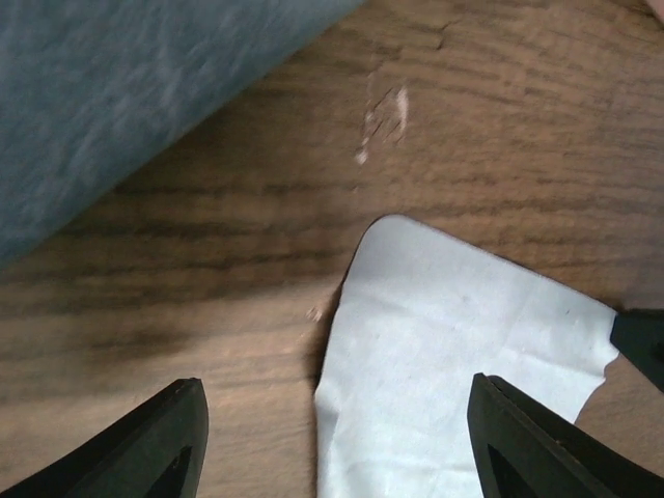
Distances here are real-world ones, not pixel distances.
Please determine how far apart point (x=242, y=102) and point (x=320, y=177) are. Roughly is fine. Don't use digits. twenty-eight millimetres
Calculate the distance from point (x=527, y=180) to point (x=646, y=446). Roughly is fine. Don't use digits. one hundred seventy-five millimetres
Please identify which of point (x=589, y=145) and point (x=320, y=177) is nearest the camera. point (x=320, y=177)
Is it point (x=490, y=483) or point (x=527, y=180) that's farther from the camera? point (x=527, y=180)
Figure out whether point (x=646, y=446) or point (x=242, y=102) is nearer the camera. point (x=242, y=102)
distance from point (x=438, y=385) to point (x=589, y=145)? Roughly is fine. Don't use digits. one hundred millimetres
